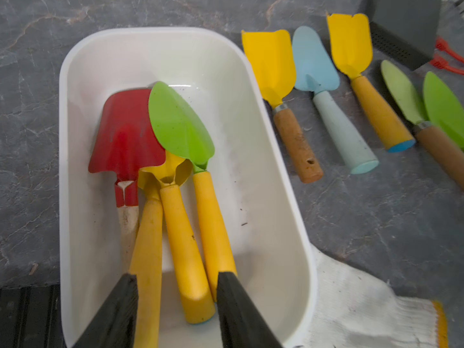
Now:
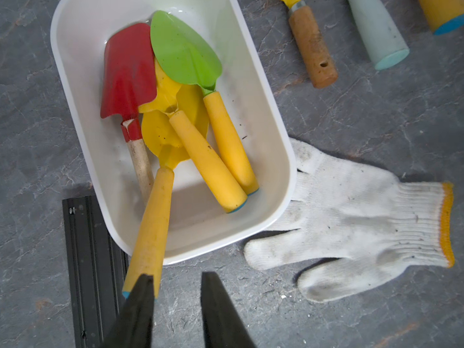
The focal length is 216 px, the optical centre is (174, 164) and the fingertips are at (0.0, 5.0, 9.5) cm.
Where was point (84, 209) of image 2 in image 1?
[15, 309]
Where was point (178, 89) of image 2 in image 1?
[178, 159]
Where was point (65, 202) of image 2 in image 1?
out of view
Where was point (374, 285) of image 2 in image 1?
out of view
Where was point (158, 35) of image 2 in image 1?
[157, 104]
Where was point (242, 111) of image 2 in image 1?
[244, 195]
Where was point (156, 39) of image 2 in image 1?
[153, 107]
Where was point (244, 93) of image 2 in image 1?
[250, 176]
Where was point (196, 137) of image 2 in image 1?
[184, 218]
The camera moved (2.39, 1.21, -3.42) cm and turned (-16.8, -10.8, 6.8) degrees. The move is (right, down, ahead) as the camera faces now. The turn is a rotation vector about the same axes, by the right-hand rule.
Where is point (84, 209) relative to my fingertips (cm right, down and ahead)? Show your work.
In image 1: (15, 309)
Lens distortion: small, but non-square pixels can throw off triangulation
Estimated depth ≈ 22.9 cm
Right of the camera ≈ -9.5 cm
Down from the camera ≈ 4.5 cm
Offset = (right, down, depth) − fingertips = (-9.5, 4.5, 22.9) − (0.0, 5.0, 9.5) = (-9.5, -0.5, 13.4) cm
Would closing now pinch that exact spot? no
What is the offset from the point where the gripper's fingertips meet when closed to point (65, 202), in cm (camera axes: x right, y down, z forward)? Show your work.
In image 1: out of view, so can't triangulate
Estimated depth ≈ 23.2 cm
Right of the camera ≈ -11.7 cm
Down from the camera ≈ 3.9 cm
Offset = (right, down, depth) − fingertips = (-11.7, 3.9, 23.2) − (0.0, 5.0, 9.5) = (-11.7, -1.1, 13.7) cm
Would closing now pinch that exact spot? no
